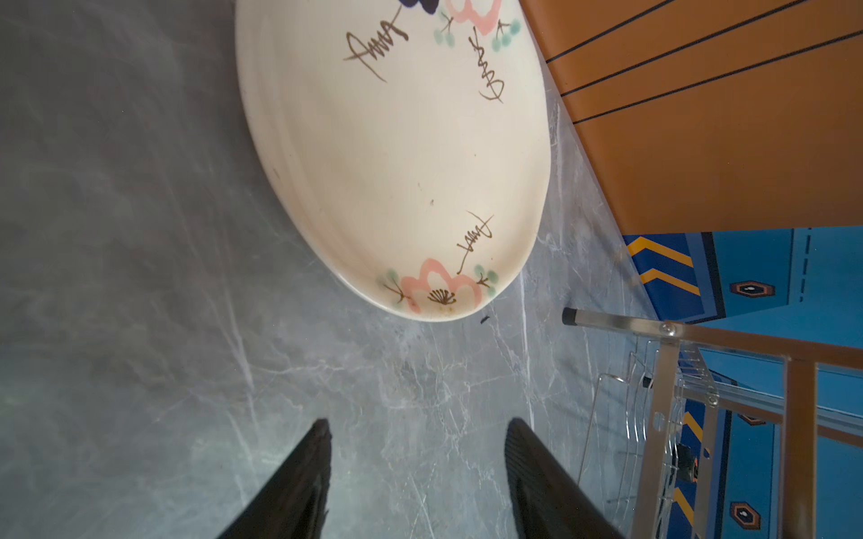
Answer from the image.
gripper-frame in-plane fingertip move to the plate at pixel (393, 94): 11 mm left / 91 mm up
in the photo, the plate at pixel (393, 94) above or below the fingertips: above
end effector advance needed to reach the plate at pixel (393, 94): 113 mm
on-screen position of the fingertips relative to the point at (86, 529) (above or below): above
